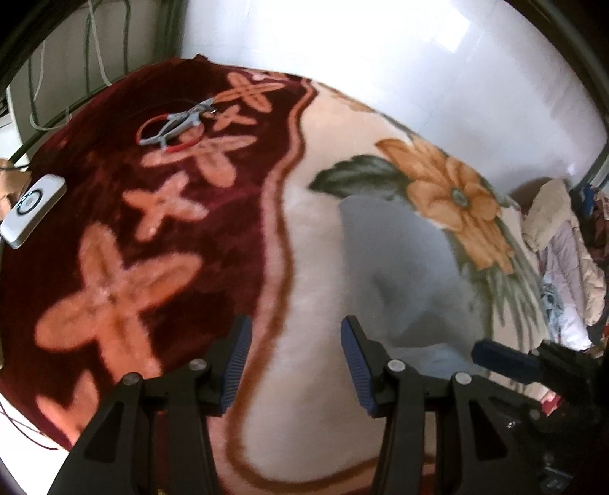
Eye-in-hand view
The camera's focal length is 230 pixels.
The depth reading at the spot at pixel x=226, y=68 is 418 millimeters.
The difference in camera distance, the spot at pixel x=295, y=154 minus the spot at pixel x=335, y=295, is 126 millimeters.
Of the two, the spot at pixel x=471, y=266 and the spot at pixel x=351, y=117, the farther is the spot at pixel x=351, y=117.
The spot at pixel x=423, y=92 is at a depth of 522 millimeters.
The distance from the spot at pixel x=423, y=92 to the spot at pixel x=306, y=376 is 828 millimeters.
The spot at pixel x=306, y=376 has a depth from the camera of 171 millimeters.
